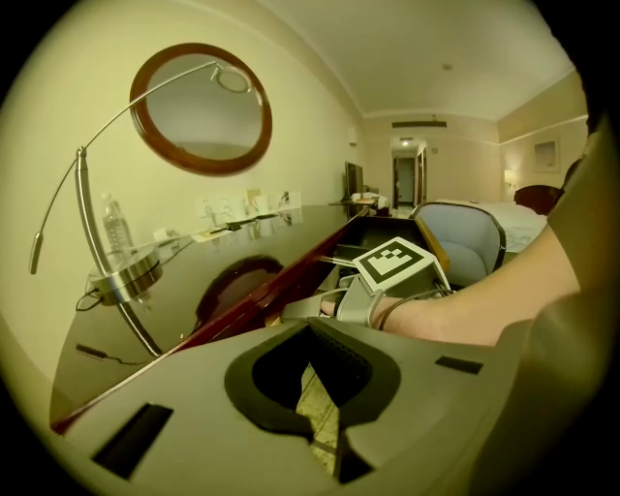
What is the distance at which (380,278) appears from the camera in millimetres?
129

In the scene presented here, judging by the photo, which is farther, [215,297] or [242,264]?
[242,264]

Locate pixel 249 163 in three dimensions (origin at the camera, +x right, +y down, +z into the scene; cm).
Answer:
(-32.6, -46.8, 72.4)

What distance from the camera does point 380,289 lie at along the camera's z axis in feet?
0.39

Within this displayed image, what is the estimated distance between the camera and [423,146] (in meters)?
2.91

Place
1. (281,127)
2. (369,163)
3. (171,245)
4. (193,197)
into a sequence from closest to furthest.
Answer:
1. (171,245)
2. (193,197)
3. (281,127)
4. (369,163)

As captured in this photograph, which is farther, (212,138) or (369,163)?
(369,163)

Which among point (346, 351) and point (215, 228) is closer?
point (346, 351)

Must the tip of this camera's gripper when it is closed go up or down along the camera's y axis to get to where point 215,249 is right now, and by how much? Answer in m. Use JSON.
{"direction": "up", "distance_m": 0.046}

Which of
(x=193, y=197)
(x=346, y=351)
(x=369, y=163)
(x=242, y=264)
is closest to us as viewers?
(x=346, y=351)

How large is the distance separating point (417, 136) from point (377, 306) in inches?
186.96

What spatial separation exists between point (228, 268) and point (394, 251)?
24.2 centimetres

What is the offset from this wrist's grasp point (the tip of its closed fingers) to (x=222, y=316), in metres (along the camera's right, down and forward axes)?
(-0.095, 0.018, 0.019)

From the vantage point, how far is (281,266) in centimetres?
22.2

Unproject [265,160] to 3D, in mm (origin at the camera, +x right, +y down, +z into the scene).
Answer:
(-264, -546, 828)

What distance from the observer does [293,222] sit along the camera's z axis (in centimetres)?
53.3

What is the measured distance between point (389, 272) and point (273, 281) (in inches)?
5.54

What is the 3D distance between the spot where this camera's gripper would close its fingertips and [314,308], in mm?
56

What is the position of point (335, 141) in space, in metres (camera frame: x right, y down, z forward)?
(0.364, -1.364, 1.647)

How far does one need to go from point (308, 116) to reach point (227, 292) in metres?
1.61

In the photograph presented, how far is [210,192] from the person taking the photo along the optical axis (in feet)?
1.92

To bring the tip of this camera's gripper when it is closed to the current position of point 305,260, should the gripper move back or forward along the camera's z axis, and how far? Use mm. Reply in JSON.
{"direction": "forward", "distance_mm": 146}

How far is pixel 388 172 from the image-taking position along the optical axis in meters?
3.36

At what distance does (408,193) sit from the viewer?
15.360 ft

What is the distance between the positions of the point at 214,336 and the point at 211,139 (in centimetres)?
80.6

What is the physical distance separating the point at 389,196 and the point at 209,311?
14.469ft

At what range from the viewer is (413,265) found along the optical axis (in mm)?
118
